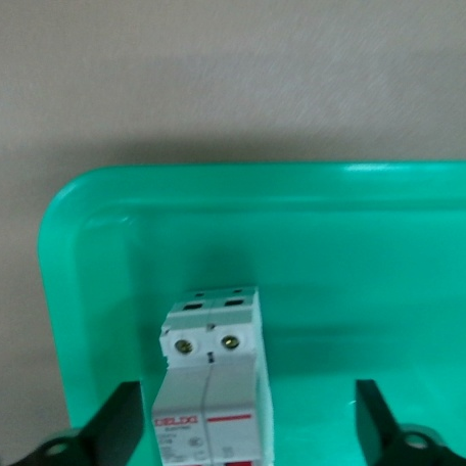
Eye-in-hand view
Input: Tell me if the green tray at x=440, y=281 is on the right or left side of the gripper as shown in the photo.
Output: right
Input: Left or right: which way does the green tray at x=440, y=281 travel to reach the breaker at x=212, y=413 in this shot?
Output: left
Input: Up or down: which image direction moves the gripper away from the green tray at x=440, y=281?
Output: down
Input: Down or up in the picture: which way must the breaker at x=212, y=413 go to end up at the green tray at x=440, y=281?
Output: up
